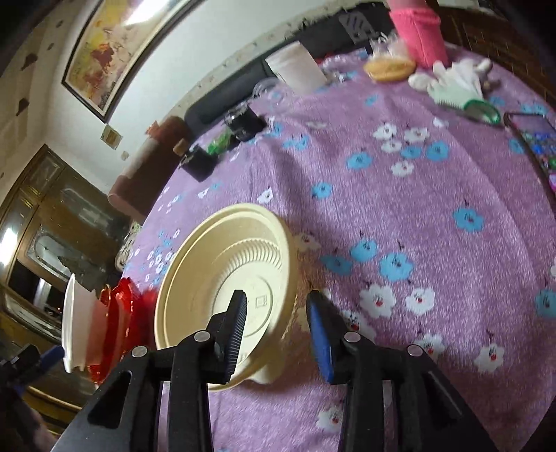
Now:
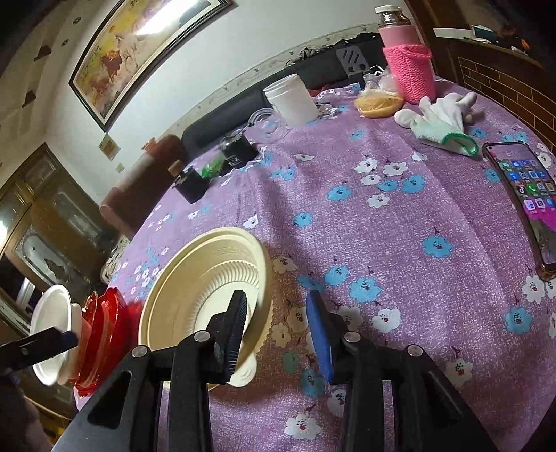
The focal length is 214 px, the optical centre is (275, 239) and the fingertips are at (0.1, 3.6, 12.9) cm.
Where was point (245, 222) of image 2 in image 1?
[259, 196]
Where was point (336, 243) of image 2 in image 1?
[361, 215]
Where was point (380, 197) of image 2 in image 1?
[404, 165]
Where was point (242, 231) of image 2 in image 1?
[256, 207]
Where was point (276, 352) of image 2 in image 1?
[302, 338]
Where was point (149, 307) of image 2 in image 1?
[163, 295]
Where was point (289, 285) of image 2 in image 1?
[312, 264]
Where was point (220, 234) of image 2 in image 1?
[233, 212]
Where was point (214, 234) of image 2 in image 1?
[226, 213]
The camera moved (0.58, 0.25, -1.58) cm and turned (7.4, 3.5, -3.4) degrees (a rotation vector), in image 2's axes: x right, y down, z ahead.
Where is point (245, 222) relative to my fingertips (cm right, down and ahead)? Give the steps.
In image 1: (259, 196)
Lens distortion: small
Corrected for the turn = (259, 196) rotated by (-7.4, -3.5, 3.4) degrees = (248, 223)
Parallax in x = 248 - 245 = 3 px, too small to triangulate
Depth by eye ≈ 26.5 cm
Right of the camera = (x - centre x) · depth / focal length = (245 - 275) · 26.5 / 214 = -3.7 cm
Down from the camera = (y - centre y) · depth / focal length = (222 - 239) · 26.5 / 214 = -2.1 cm
Offset = (right, down, depth) - fingertips = (-3.7, -2.1, 26.5) - (0.1, 3.6, 12.9) = (-3.8, -5.7, 13.6) cm
Is that point where the fingertips would close? no
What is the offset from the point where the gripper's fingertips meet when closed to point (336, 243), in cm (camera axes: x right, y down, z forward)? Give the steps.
In image 1: (361, 215)
Lens distortion: too large to triangulate
Depth by eye ≈ 17.6 cm
Right of the camera ≈ 5.2 cm
Down from the camera ≈ 0.3 cm
Offset = (right, down, depth) - fingertips = (5.2, 0.3, 17.6) - (0.1, 3.6, 12.9) = (5.1, -3.3, 4.7) cm
Is that point where the fingertips would close? no
